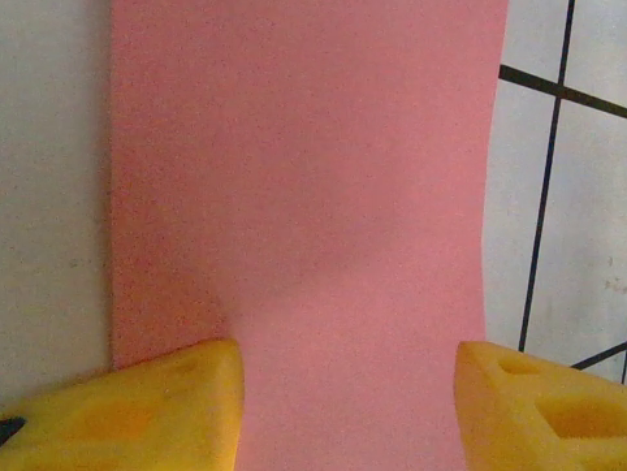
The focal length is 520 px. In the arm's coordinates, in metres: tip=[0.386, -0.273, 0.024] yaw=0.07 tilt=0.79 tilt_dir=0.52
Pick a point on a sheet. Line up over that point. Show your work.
Sheet: at (302, 122)
Where the gripper would land: (300, 339)
Error right in the image ≈ 0.001 m
Error up in the image ≈ 0.044 m
Image right, in the arm's axes = (cos(yaw), sin(yaw)) = (cos(0.07), sin(0.07)) = (0.998, 0.070)
Image up, in the arm's axes = (-sin(yaw), cos(yaw)) = (-0.070, 0.998)
Move = error right * image right + error up * image up = 0.001 * (0.998, 0.070) + 0.044 * (-0.070, 0.998) = (-0.002, 0.044) m
Target = tip + move = (0.386, -0.273) + (-0.002, 0.044) = (0.384, -0.229) m
Length of the move = sqrt((-0.002)^2 + 0.044^2) = 0.044 m
Already lined up (within 0.02 m)? 0.044 >= 0.02, so no
